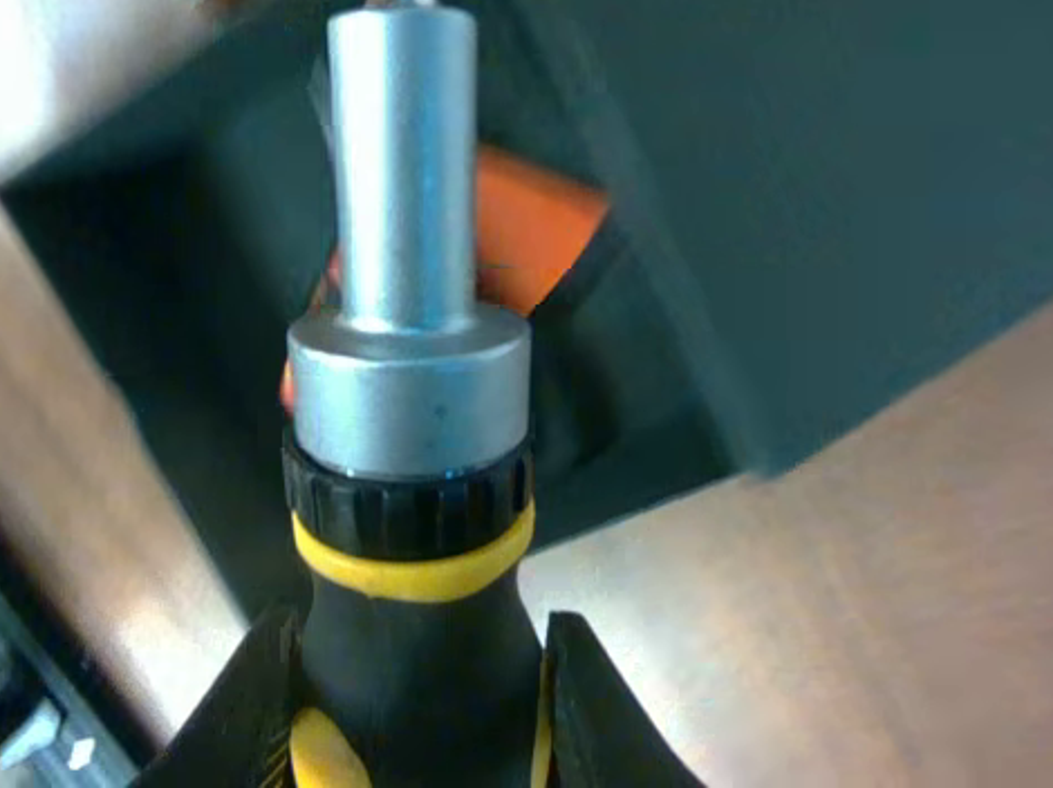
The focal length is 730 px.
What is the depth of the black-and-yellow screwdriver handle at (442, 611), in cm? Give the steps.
True size ~ 2.4 cm
Edges: (308, 616), (525, 609)
Apparent size = sqrt((525 - 308)**2 + (616 - 609)**2) = 217 px
Depth = focal length * true size / apparent size = 730 * 2.4 / 217 = 8.1 cm
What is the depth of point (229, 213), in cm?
31.8
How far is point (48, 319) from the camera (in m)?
0.35
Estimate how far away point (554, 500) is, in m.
0.29
